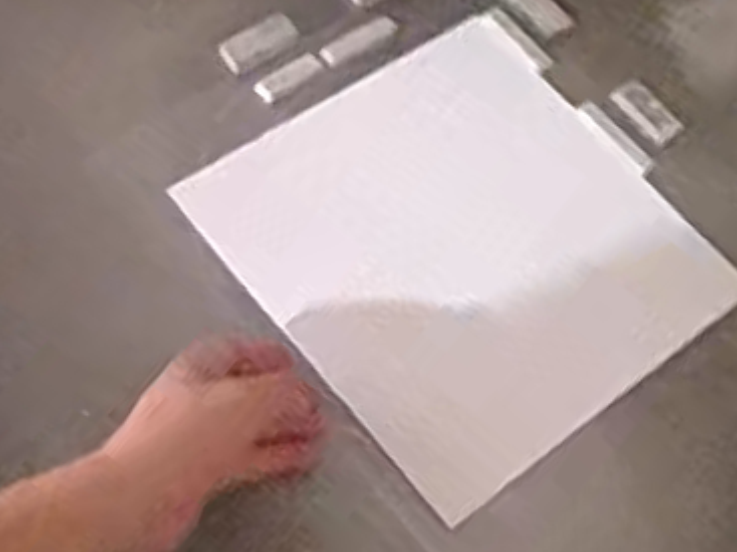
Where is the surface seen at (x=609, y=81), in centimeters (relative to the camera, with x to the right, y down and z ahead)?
(16.1, -13.0, 81.3)

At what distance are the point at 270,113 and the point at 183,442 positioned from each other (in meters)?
0.275

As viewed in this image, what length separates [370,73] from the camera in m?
0.789

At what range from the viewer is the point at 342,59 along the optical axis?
2.588 ft

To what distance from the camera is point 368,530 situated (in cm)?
63.1

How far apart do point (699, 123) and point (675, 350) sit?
0.176 metres

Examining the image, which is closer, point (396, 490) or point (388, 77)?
point (396, 490)

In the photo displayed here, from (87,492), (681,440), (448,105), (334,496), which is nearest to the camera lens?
(87,492)

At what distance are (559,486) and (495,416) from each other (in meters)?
0.052

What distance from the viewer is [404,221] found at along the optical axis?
741mm

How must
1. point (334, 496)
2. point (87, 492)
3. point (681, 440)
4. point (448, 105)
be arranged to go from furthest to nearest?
1. point (448, 105)
2. point (681, 440)
3. point (334, 496)
4. point (87, 492)

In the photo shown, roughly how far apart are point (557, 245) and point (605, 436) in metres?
0.125

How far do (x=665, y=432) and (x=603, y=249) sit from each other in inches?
4.75

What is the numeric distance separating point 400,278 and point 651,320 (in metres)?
0.152

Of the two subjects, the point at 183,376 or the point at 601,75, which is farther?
the point at 601,75

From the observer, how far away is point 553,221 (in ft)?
2.475

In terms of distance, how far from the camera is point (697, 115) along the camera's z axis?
31.99 inches

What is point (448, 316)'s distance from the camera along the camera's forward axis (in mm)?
715

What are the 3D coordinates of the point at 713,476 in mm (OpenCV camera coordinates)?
(195, 114, 690)

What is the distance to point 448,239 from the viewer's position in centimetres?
74.0

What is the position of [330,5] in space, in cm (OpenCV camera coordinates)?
(-2.5, -18.0, 80.6)

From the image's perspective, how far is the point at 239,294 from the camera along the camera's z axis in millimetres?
692

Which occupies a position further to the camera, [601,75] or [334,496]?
[601,75]
